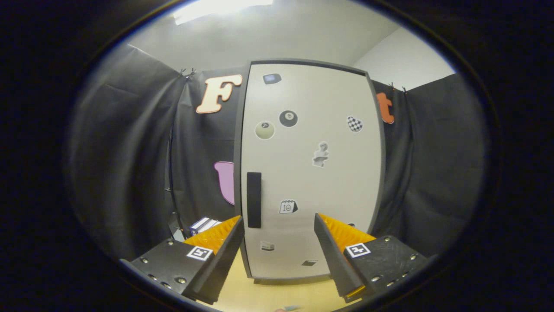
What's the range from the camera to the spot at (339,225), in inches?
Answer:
It's 4.4 inches away.
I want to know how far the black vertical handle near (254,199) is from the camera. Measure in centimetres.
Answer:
Roughly 29.0 centimetres.
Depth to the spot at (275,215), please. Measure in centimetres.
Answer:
30.4 centimetres from the camera.
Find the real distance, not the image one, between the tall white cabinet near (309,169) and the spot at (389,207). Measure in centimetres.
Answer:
I'd say 90.9 centimetres.
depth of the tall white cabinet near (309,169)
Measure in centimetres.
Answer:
It's roughly 30.2 centimetres from the lens.
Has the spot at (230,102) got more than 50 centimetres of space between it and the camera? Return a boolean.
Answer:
True
